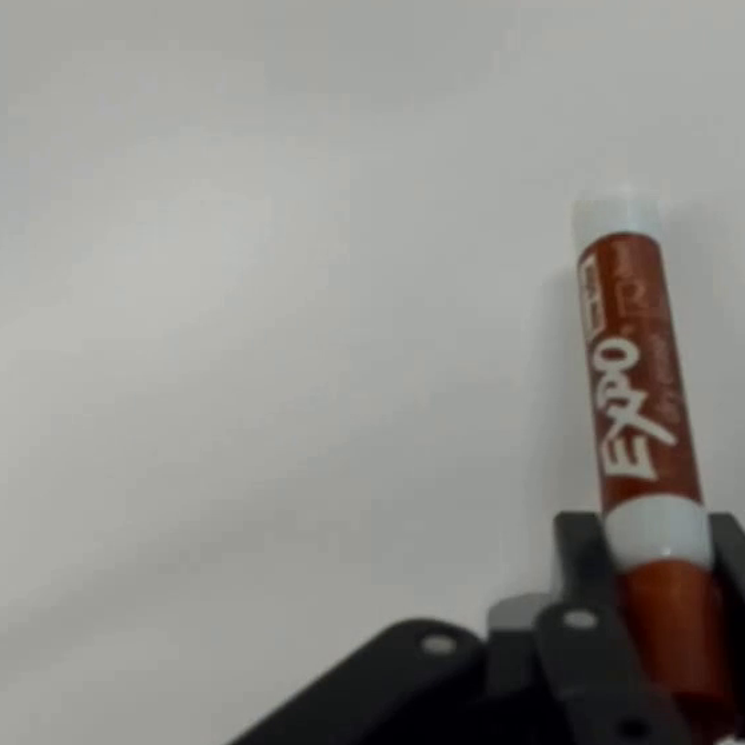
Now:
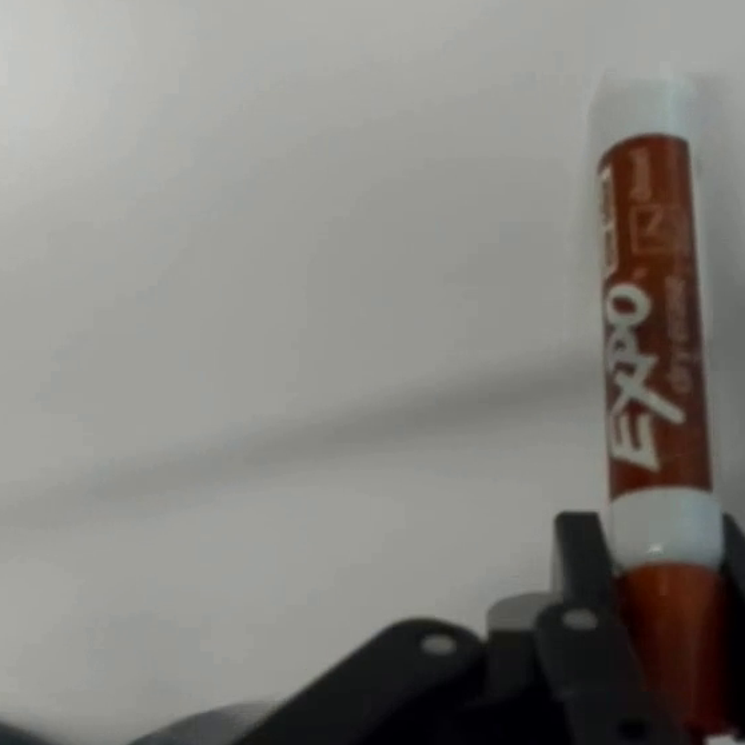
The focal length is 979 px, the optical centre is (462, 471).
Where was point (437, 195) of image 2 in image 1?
[327, 498]
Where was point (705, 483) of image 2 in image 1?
moved
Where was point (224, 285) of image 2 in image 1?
[173, 620]
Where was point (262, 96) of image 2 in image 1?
[169, 465]
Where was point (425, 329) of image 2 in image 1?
[347, 604]
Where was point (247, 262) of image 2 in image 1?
[188, 596]
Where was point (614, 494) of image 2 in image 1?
moved
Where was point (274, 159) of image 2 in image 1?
[190, 509]
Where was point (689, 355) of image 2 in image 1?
moved
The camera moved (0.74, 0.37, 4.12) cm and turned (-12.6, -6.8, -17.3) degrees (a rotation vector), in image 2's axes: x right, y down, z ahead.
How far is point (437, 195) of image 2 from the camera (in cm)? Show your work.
Match in image 1: (327, 498)
Lens distortion: small
Corrected for the turn = (327, 498) rotated by (12.6, 6.8, 17.3) degrees = (472, 259)
Disparity in y = 259 − 195 = 64 px
Pixels from centre = 259 − 471 = -212 px
Depth = (focal length × move down − pixels from centre × move ahead) / disparity = (979 × 0.37 − (-212) × 4.12) / 64 = (362.23 − (-873.44)) / 64 = 1235.67 / 64 = 19.3 cm
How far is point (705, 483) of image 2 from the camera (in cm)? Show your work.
Match in image 1: it moved, so can't triangulate
Depth ≈ 15.9 cm
